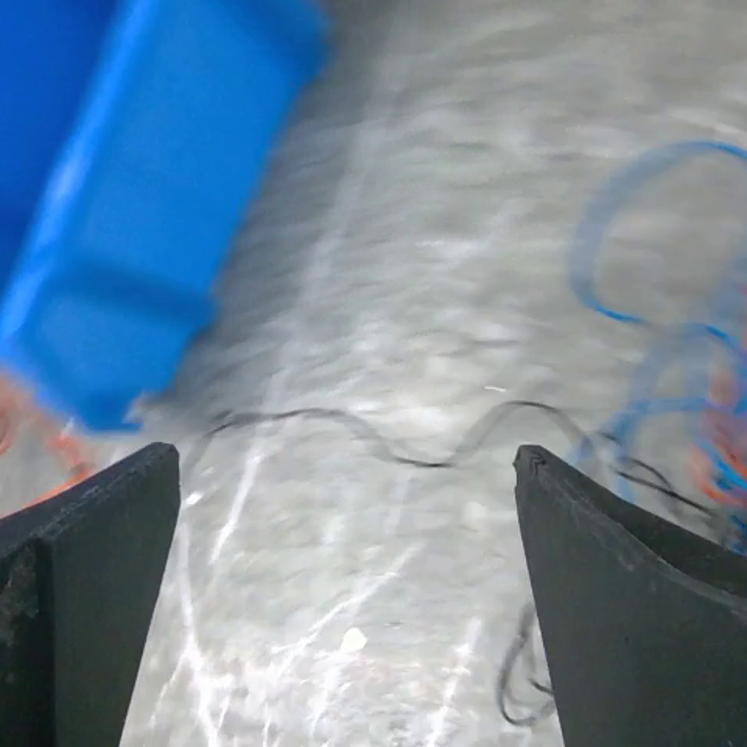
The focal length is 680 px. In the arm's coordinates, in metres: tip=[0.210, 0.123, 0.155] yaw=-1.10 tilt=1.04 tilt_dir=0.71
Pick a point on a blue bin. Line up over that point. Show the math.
Blue bin: at (28, 171)
Going straight down, the gripper lands at: (490, 455)
Error right in the image ≈ -0.248 m
Error up in the image ≈ 0.157 m
Image right, in the arm's axes = (cos(yaw), sin(yaw)) = (cos(-1.10), sin(-1.10)) = (0.454, -0.891)
Image up, in the arm's axes = (-sin(yaw), cos(yaw)) = (0.891, 0.454)
Move = error right × image right + error up × image up = -0.248 × (0.454, -0.891) + 0.157 × (0.891, 0.454) = (0.027, 0.292) m
New position = tip + move = (0.210, 0.123) + (0.027, 0.292) = (0.237, 0.415) m
Length of the move = √(0.027² + 0.292²) = 0.293 m
Lined up to begin with (within 0.02 m)? 0.293 ≥ 0.02, so no
